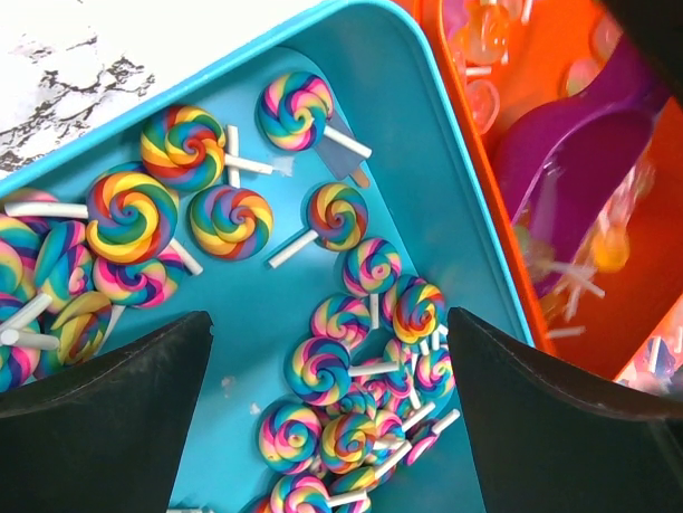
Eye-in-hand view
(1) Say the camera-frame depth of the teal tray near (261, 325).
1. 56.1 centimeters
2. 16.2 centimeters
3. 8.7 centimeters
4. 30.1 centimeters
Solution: 2.
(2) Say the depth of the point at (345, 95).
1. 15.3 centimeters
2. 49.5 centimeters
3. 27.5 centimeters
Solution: 1.
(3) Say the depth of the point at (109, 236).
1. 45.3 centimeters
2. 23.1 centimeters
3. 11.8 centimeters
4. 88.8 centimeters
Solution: 3.
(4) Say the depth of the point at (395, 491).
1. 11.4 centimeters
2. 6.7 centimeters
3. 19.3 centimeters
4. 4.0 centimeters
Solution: 3.
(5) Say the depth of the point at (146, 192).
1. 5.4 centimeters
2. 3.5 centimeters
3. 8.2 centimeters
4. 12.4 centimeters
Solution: 4.
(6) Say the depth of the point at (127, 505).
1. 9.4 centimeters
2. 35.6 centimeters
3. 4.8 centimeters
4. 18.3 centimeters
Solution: 1.
